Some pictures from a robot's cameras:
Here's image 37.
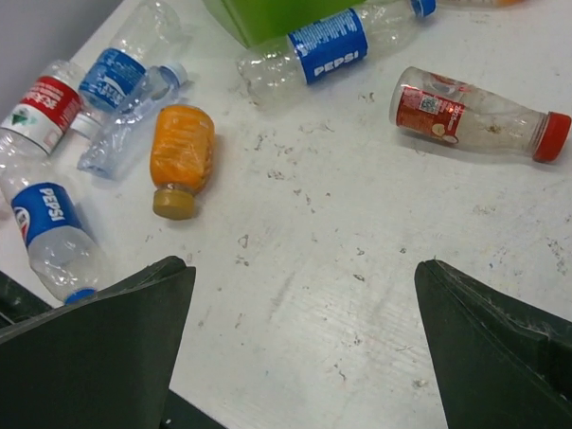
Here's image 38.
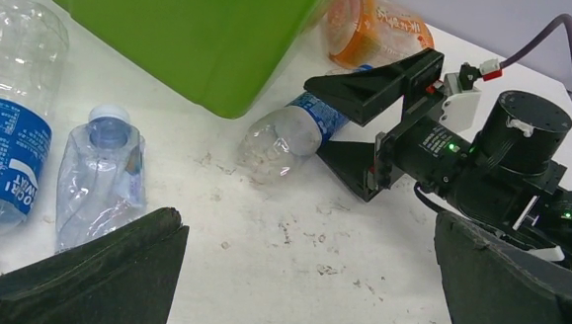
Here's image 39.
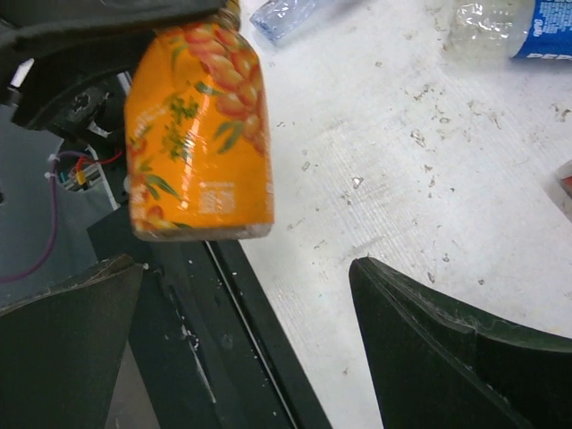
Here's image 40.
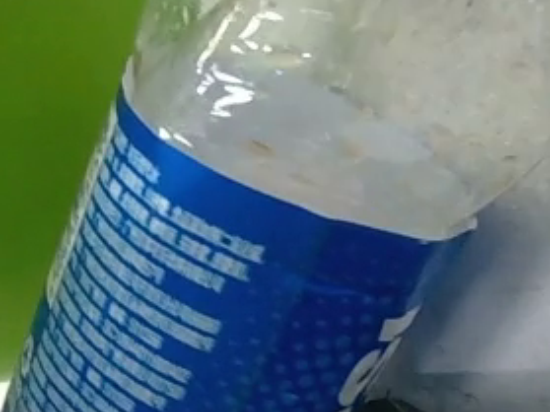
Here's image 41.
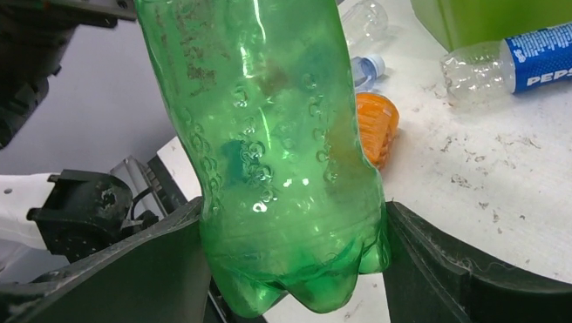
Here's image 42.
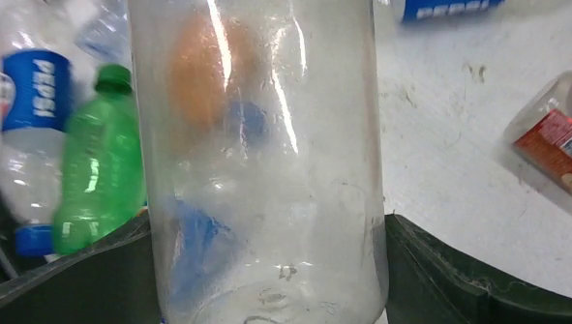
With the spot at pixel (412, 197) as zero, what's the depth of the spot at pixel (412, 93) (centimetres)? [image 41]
10.6 cm.
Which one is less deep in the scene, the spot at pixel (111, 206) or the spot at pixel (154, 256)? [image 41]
The spot at pixel (154, 256).
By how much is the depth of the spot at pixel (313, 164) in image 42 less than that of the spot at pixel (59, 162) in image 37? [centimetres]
46.1 cm.
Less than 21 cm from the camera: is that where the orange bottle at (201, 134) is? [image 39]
Yes.
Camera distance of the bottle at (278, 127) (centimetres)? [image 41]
10.0 cm.
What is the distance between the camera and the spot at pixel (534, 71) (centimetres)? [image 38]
84.6 cm.
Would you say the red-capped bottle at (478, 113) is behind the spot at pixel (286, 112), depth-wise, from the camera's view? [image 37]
No.
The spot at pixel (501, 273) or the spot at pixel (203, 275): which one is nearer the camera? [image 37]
The spot at pixel (501, 273).
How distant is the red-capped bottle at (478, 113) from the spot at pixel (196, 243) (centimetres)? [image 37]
29.3 cm.
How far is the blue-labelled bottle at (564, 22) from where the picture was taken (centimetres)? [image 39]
37.0 cm.
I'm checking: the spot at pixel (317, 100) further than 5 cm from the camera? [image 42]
Yes.
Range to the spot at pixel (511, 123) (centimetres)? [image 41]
37.5 cm.
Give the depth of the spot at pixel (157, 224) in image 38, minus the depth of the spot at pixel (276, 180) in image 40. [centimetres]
2.7 cm.
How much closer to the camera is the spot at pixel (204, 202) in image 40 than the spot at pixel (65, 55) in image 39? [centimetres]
8.2 cm.
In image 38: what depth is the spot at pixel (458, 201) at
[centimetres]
35.4 cm.
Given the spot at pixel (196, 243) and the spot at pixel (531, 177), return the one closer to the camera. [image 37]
The spot at pixel (531, 177).
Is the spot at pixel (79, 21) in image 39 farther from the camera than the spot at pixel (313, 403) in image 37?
No.
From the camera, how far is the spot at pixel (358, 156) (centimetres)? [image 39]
43.5 cm.
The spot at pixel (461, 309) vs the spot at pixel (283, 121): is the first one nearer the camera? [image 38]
Yes.
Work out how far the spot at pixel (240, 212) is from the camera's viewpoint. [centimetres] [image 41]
10.3 cm.
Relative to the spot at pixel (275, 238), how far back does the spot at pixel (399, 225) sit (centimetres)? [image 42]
2.4 cm.
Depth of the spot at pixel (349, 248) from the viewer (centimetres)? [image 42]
10.8 cm.
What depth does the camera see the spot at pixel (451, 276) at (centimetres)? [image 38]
12.5 cm.
